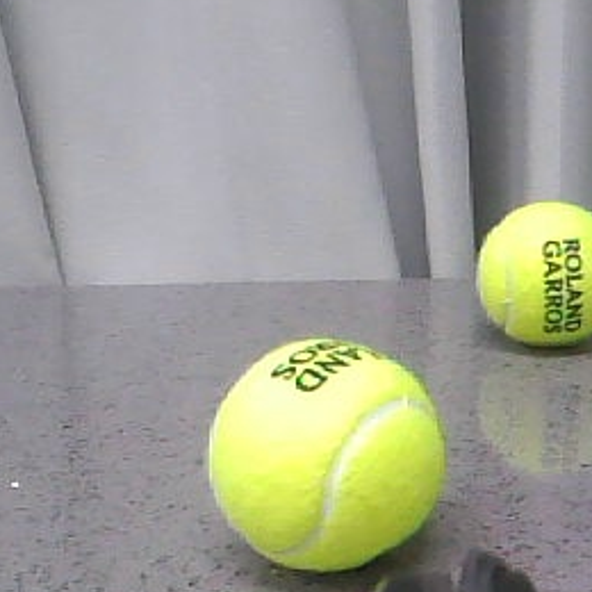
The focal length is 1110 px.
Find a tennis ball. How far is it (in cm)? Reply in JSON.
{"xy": [326, 447], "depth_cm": 30.1}
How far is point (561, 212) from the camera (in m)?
0.509
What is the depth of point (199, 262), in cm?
66.1
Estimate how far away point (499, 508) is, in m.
0.373
